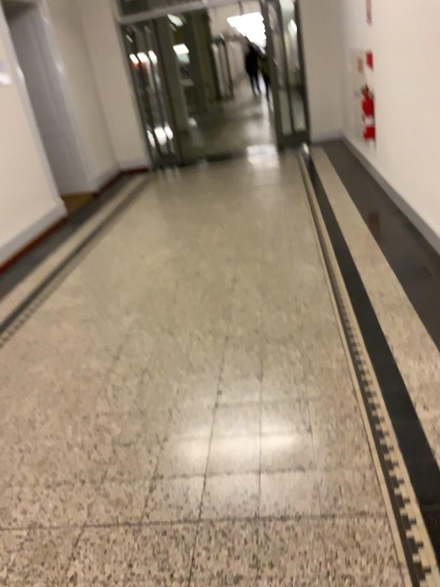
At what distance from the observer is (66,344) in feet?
9.71

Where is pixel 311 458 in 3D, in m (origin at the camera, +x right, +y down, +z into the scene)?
(0.33, 0.61, 1.76)

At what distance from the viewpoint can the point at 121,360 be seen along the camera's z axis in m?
2.63

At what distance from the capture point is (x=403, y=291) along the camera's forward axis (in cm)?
297

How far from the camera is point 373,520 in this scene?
5.05 feet

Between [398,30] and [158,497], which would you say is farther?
[398,30]

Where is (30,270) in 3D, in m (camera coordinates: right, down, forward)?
(-1.69, -0.15, 4.40)

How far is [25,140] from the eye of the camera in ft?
16.3

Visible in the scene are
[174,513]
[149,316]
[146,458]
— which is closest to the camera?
[174,513]

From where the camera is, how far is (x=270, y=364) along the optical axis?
2.36 metres

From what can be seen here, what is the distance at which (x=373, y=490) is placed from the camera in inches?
63.3

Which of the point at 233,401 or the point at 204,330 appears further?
the point at 204,330

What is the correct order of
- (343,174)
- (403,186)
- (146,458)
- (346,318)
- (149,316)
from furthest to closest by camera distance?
(343,174)
(403,186)
(149,316)
(346,318)
(146,458)

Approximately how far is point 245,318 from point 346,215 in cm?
163

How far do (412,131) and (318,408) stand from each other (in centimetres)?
236

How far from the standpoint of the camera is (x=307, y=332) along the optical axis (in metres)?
2.60

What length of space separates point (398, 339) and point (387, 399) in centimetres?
38

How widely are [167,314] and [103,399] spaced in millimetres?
841

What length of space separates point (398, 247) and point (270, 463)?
2.19 meters

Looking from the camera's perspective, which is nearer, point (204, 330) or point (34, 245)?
point (204, 330)

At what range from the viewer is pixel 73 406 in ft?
7.62

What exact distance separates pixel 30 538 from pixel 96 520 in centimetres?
25

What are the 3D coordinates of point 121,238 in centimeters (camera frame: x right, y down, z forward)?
(-87, -43, 439)
